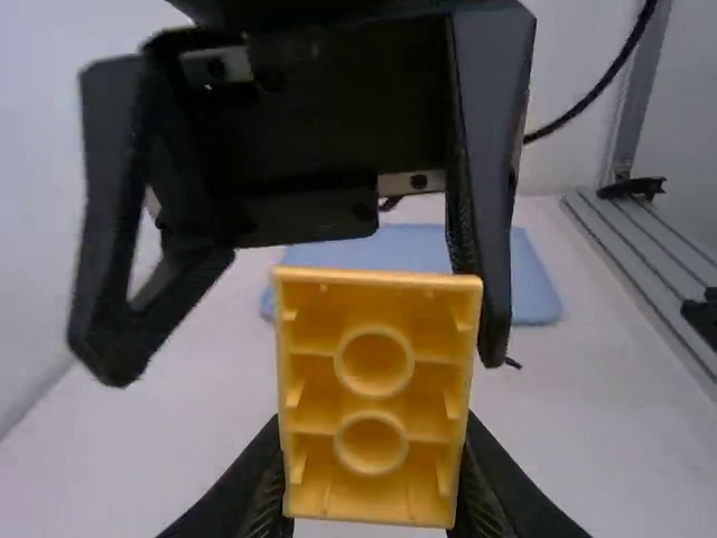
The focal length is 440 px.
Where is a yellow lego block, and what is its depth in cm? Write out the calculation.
Location: (374, 406)
Endpoints: (278, 392), (468, 402)
Size in pixels = sqrt((468 - 278)^2 + (402 - 392)^2) = 190 px
Actual size ≈ 3.3 cm
Distance = focal length * actual size / size in pixels = 440 * 3.3 / 190 = 7.6 cm
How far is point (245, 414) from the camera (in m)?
0.423
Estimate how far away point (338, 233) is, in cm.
15.3
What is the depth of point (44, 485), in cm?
36.4
